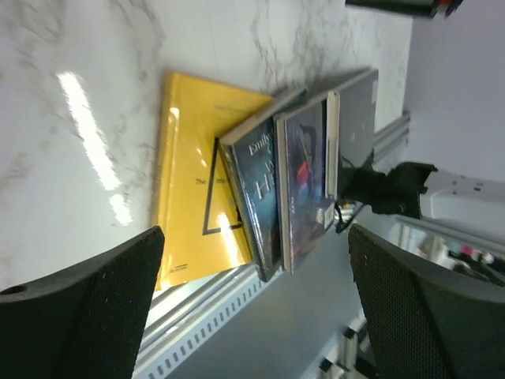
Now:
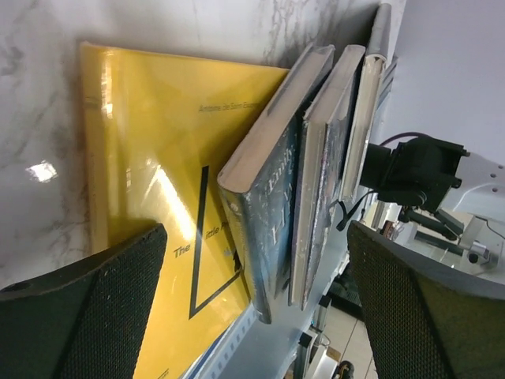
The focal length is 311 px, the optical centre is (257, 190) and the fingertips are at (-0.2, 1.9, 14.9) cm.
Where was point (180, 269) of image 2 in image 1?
[197, 194]
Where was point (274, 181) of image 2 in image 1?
[253, 149]
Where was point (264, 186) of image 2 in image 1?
[245, 149]
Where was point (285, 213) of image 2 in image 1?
[268, 180]
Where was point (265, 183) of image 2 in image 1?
[246, 147]
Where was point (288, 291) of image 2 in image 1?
[282, 260]
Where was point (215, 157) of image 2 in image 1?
[222, 135]
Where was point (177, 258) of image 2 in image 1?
[197, 185]
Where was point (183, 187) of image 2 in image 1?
[203, 146]
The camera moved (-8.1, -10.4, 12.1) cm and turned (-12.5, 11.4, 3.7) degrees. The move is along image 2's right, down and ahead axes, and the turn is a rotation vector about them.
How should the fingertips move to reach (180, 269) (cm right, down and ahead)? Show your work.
Match in image 1: (197, 194)
Lens distortion: small
With the camera's turn undone = (197, 194) rotated by (12.5, -11.4, -3.7) degrees = (125, 130)
Parallax in y = 130 − 269 = -139 px
Pixels from centre = 130 − 190 = -60 px
Depth = (focal length × move down − pixels from centre × move ahead) ÷ parallax = (311 × (-10.4) − (-60) × 12.1) ÷ (-139) = (-3234.4 − (-726)) ÷ (-139) = -2508.4 ÷ (-139) = 18.0 cm
Right of the camera = (x − centre x) × depth ÷ focal length = (180 − 257) × 18.0 ÷ 311 = -4.5 cm
Down from the camera = (y − centre y) × depth ÷ focal length = (269 − 190) × 18.0 ÷ 311 = 4.6 cm
From the fingertips = (right, down, depth) − fingertips = (-4.5, 4.6, 18.0) − (-0.2, 1.9, 14.9) = (-4.3, 2.7, 3.1) cm
Between the fingers? no
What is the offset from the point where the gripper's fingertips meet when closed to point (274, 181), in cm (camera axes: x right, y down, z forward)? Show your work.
Match in image 1: (253, 149)
Lens distortion: small
With the camera's turn undone = (253, 149) rotated by (12.5, -11.4, -3.7) degrees = (183, 77)
Parallax in y = 77 − 181 = -104 px
Pixels from centre = 77 − 190 = -113 px
Depth = (focal length × move down − pixels from centre × move ahead) ÷ parallax = (311 × (-10.4) − (-113) × 12.1) ÷ (-104) = (-3234.4 − (-1367.3)) ÷ (-104) = -1867.1 ÷ (-104) = 18.0 cm
Right of the camera = (x − centre x) × depth ÷ focal length = (274 − 257) × 18.0 ÷ 311 = 1.0 cm
Down from the camera = (y − centre y) × depth ÷ focal length = (181 − 190) × 18.0 ÷ 311 = -0.5 cm
From the fingertips = (right, down, depth) − fingertips = (1.0, -0.5, 18.0) − (-0.2, 1.9, 14.9) = (1.2, -2.4, 3.1) cm
Between the fingers? no
